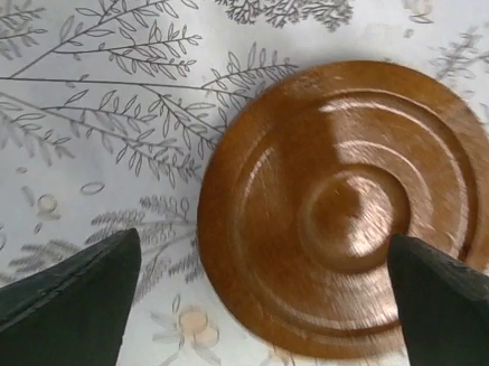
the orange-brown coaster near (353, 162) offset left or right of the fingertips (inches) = 1.2 to the right
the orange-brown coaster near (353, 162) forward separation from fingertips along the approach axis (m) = 0.033
